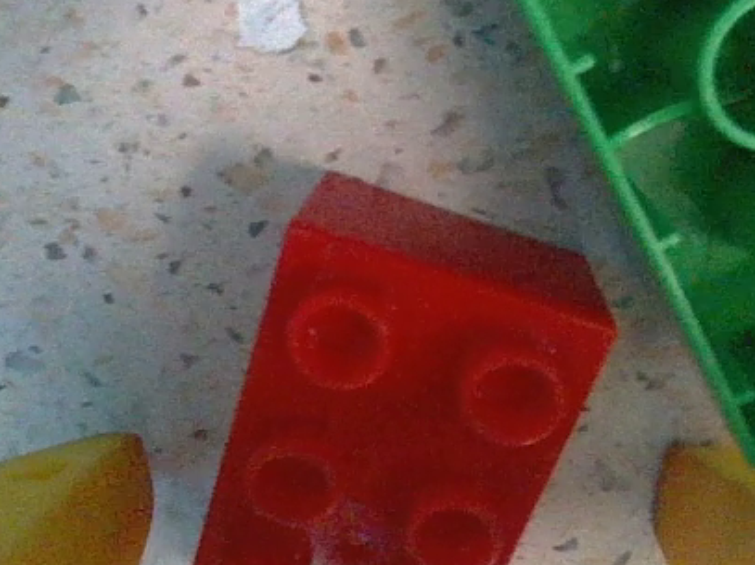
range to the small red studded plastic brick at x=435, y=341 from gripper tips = 3.5 cm
